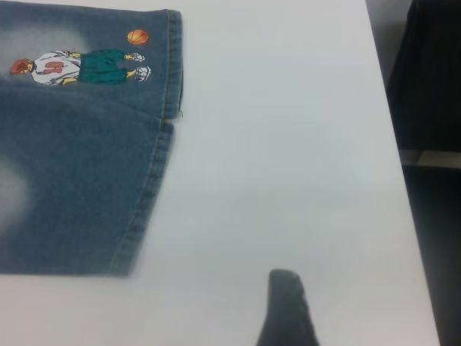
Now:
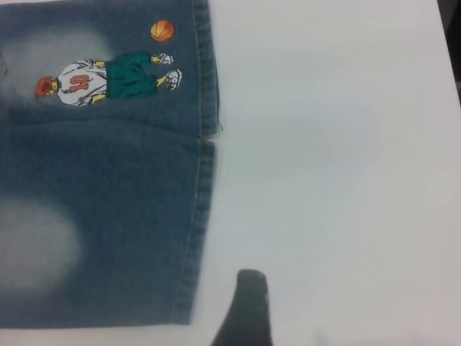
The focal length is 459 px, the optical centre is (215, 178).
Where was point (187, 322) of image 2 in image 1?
[126, 274]
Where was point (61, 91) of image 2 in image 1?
[35, 72]
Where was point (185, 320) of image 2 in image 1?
[124, 272]
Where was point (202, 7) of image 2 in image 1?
[176, 23]
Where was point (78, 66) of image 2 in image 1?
[55, 55]
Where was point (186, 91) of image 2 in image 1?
[153, 83]
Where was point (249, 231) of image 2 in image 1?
[197, 200]
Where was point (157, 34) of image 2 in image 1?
[133, 39]
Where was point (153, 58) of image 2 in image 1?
[126, 56]
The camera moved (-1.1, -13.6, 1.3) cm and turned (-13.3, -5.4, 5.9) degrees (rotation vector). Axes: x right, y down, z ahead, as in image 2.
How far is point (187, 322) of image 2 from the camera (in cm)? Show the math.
In image 1: (126, 274)
Lens distortion: small
Without the rotation = (126, 274) rotated by (13.3, 5.4, -5.9) degrees = (176, 172)
Disparity in y = 172 - 322 = -150 px
Pixels from centre = 172 - 178 = -6 px
Depth = (focal length * move down - pixels from centre * move ahead) / disparity = (459 * (-13.6) - (-6) * 1.3) / (-150) = (-6242.4 - (-7.8)) / (-150) = -6234.6 / (-150) = 41.6 cm
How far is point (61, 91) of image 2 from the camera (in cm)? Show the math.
In image 1: (35, 72)
Lens distortion: small
Without the rotation = (35, 72) rotated by (13.3, 5.4, -5.9) degrees = (55, -24)
Disparity in y = -24 - 91 = -115 px
Pixels from centre = -24 - 178 = -202 px
Depth = (focal length * move down - pixels from centre * move ahead) / disparity = (459 * (-13.6) - (-202) * 1.3) / (-115) = (-6242.4 - (-262.6)) / (-115) = -5979.8 / (-115) = 52.0 cm
